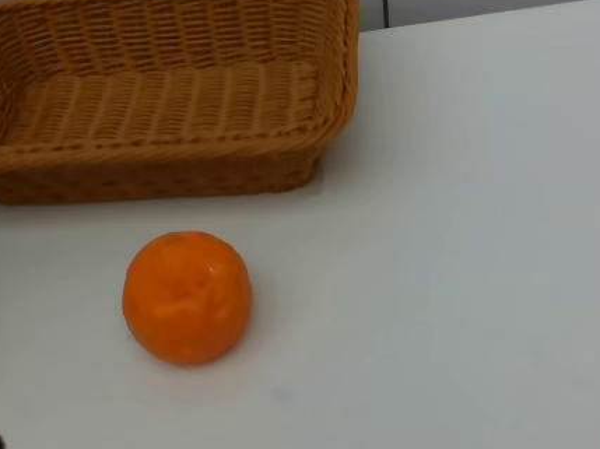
Question: How much distance separates the camera from point (376,49) in meters? Answer in JSON.
Answer: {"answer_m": 0.661}

Question: i need the depth for point (155,266)
[meters] Answer in JSON.
Answer: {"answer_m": 0.453}

Question: In this image, is point (49,72) over 0.3 m away from the camera? Answer in JSON.
Answer: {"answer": true}

Question: Does the camera see point (320,120) at a greater distance than point (150,439)? Answer in JSON.
Answer: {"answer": true}

Question: Looking at this photo, what's the depth of point (596,105) in meters? Answer in JSON.
Answer: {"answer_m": 0.589}

Question: What's the distance between point (320,120) and point (511,251) in meters? Answer in JSON.
Answer: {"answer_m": 0.136}

Question: Estimate the camera's range to point (511,251). [meters] Answer in JSON.
Answer: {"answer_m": 0.505}

